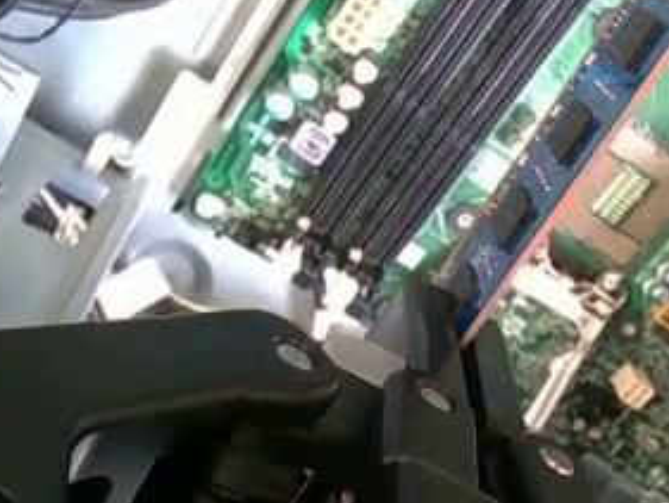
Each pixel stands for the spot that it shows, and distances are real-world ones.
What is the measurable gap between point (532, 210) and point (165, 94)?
19.7 centimetres

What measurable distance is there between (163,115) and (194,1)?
3.6 cm

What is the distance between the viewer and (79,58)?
1.028 ft

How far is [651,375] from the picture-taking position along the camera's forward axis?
343 mm

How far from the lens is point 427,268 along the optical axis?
328mm

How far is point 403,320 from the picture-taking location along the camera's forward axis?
14.1 cm

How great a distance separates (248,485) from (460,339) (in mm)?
46

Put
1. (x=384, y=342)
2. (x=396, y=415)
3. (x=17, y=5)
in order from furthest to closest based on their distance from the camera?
(x=17, y=5), (x=384, y=342), (x=396, y=415)

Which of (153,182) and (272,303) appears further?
(272,303)

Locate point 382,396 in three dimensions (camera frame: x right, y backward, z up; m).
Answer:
(0.006, -0.116, -0.018)

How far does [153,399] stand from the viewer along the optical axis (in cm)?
9.0

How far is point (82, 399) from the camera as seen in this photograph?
0.280 ft

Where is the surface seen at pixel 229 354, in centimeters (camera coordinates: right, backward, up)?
(-1.1, -10.4, -1.1)

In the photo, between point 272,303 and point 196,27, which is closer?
point 196,27

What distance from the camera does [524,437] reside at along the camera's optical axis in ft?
0.404

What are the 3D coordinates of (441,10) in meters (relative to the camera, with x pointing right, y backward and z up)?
(0.032, -0.287, 0.070)

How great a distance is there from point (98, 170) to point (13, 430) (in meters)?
0.235

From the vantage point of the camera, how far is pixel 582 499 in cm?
11.2

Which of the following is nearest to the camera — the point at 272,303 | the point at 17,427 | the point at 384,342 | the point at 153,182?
the point at 17,427

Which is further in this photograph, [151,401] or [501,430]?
[501,430]

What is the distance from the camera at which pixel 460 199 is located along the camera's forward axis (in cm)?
31.8

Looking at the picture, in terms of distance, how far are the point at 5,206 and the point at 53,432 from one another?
198mm

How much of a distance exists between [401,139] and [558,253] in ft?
0.228
